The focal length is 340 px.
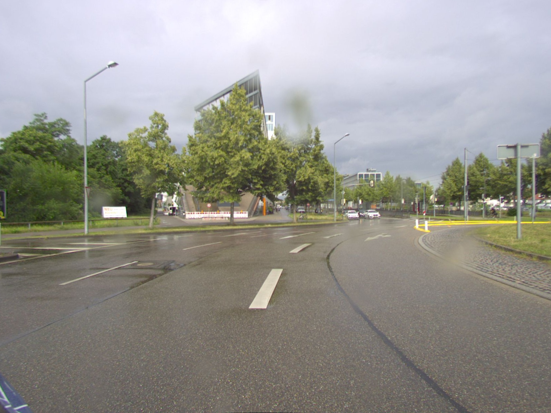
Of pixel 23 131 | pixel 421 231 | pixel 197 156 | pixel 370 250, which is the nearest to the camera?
pixel 370 250

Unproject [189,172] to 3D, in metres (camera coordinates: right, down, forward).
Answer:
(-7.90, -3.04, 31.16)

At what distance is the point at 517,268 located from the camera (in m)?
7.09

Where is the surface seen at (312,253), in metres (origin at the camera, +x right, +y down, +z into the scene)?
(1.14, 1.41, 10.60)

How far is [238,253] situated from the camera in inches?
449

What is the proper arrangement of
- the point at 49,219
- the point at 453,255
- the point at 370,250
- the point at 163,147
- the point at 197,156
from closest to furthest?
the point at 453,255, the point at 370,250, the point at 163,147, the point at 197,156, the point at 49,219

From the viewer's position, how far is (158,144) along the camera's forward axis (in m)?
25.1

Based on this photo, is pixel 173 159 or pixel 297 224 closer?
pixel 173 159

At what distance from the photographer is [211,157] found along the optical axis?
2909 centimetres

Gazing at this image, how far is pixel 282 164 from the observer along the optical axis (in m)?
36.7

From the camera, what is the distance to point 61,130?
54327 millimetres

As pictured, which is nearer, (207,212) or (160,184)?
(160,184)

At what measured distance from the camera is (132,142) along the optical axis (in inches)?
1030

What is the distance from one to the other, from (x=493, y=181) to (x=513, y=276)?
241 feet

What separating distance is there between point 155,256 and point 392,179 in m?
61.1

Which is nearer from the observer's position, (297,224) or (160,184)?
(160,184)

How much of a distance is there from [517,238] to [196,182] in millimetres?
25202

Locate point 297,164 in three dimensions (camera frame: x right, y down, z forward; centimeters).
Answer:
(237, -440, 3698)

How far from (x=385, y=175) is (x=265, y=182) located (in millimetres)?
40832

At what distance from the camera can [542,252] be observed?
27.6 feet

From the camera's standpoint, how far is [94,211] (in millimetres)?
57808

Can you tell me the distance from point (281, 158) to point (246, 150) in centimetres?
602

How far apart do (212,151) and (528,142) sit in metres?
25.6
